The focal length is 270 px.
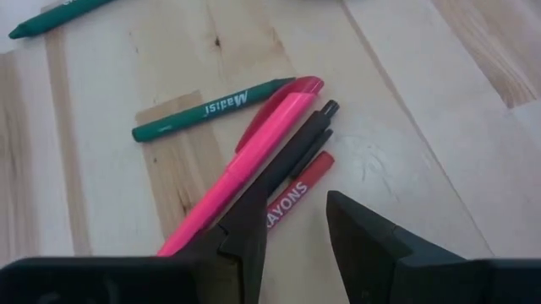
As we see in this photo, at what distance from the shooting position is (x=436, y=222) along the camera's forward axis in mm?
120

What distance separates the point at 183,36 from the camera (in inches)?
6.31

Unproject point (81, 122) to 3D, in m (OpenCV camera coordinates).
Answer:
(-0.104, -0.017, 0.151)

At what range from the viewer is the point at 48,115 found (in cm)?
15.4

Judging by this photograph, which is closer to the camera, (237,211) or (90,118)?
(237,211)

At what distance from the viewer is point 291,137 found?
5.35 inches

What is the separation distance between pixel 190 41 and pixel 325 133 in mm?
95

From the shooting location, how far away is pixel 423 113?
13.5 centimetres

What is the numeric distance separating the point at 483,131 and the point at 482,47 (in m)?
0.047

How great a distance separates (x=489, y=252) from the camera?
0.115m

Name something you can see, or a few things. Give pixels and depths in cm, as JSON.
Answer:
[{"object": "red crayon", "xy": [297, 196], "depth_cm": 12.4}, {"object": "black pen", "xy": [297, 151], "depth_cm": 12.8}, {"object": "green pen", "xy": [211, 110], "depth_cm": 14.0}, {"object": "pink pen", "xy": [245, 160], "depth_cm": 12.7}]

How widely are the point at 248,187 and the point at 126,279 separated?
86 mm

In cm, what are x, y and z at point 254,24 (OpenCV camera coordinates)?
(-1.0, -7.5, 15.8)

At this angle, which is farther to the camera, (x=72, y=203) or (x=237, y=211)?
(x=72, y=203)

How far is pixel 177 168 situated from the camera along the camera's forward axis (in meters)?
0.138

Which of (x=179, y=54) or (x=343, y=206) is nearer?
(x=343, y=206)

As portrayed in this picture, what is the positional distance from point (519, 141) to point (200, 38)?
17.1 centimetres

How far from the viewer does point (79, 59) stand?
163 mm
